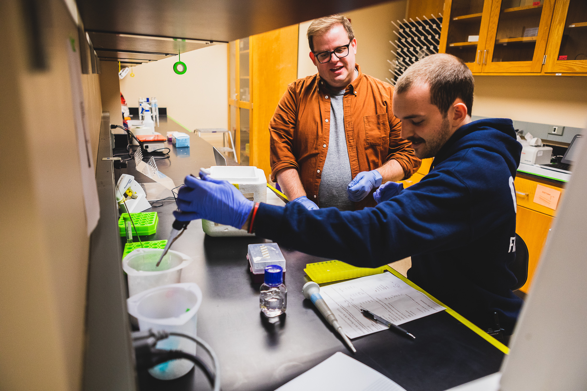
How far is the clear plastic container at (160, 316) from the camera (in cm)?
71.3
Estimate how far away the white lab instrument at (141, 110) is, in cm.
436.5
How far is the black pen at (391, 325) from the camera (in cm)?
91.2
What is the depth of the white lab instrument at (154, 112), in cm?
459.4
